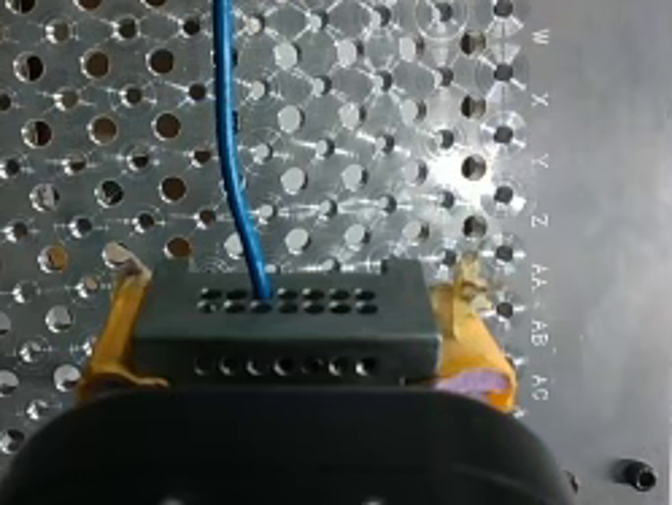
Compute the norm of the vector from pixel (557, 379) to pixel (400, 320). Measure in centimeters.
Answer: Estimated: 19.4 cm.
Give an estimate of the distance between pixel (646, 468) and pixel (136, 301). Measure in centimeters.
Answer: It comes to 23.8 cm.
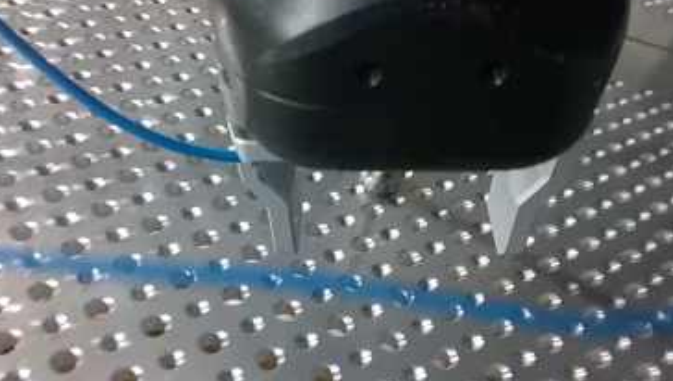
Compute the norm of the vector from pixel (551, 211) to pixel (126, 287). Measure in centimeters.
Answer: Estimated: 18.9 cm.
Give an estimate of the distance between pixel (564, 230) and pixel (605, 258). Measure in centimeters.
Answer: It comes to 2.1 cm.
